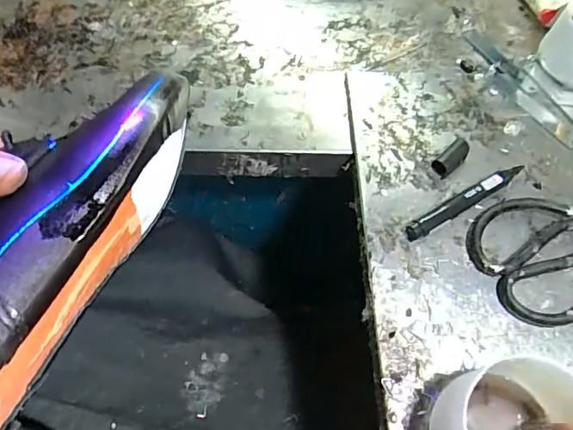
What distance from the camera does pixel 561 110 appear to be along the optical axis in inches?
18.78

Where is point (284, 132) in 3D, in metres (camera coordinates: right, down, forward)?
(-0.002, -0.077, 0.448)

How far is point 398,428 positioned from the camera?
0.327 m

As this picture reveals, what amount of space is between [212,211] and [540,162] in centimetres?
36.1

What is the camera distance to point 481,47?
1.729ft

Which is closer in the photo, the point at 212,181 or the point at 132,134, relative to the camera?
the point at 132,134

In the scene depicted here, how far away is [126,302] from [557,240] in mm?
415

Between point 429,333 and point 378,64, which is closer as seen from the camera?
point 429,333

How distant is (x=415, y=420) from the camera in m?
0.329

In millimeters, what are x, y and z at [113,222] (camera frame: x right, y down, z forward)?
(-84, 4, 232)

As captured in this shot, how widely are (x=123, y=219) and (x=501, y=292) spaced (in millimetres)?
293

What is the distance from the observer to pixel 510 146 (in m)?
0.447

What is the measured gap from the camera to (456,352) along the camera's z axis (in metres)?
0.355

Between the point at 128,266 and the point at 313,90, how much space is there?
268 mm

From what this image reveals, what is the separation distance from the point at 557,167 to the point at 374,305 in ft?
0.747

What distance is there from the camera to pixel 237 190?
56.9 centimetres

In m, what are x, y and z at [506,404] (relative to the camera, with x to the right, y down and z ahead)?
(0.154, 0.133, 0.335)

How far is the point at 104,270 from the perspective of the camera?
0.244m

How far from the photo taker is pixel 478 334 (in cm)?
36.3

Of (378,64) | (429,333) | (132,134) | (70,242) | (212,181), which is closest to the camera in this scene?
(70,242)

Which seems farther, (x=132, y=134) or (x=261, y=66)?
(x=261, y=66)

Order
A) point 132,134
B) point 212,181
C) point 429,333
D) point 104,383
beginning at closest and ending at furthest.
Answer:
point 132,134 → point 429,333 → point 104,383 → point 212,181

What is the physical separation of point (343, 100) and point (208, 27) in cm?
17.2
